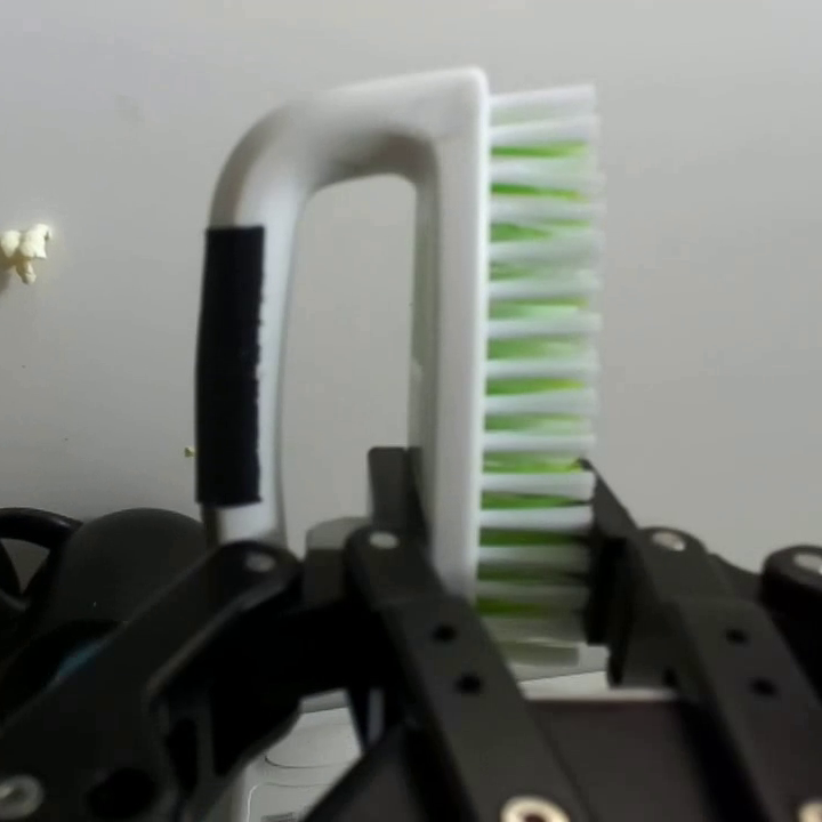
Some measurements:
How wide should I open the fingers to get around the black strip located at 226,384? approximately 10 mm
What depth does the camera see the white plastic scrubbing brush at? approximately 132 mm
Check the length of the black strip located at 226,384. approximately 45 mm
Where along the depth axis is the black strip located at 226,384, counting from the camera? approximately 137 mm
